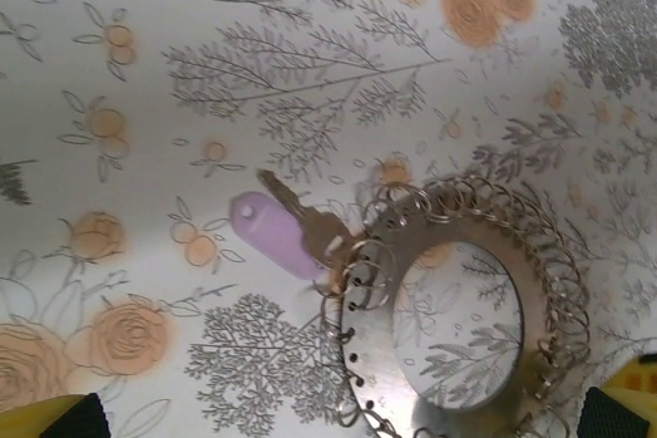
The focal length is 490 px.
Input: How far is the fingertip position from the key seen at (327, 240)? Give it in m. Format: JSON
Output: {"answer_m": 0.135}
